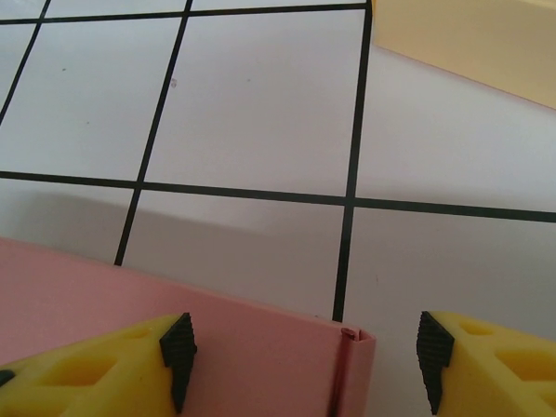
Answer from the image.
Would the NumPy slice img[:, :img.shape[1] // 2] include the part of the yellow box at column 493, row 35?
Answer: No
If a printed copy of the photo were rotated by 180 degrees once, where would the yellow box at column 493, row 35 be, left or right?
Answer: Left
